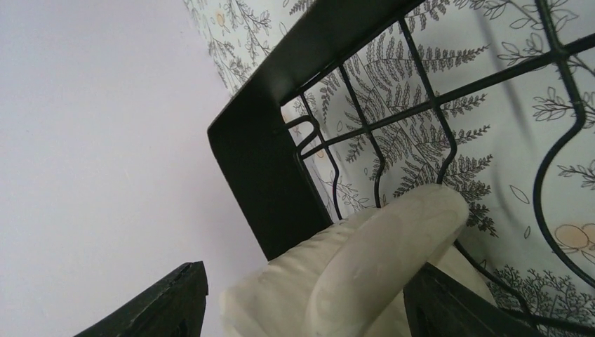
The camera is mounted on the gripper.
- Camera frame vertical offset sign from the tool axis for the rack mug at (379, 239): up
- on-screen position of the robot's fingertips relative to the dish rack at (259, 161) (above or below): below
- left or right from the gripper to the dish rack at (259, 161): left
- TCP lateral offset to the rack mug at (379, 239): right: 1.9 cm
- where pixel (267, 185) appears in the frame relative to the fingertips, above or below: above
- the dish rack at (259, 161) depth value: 17.9 cm
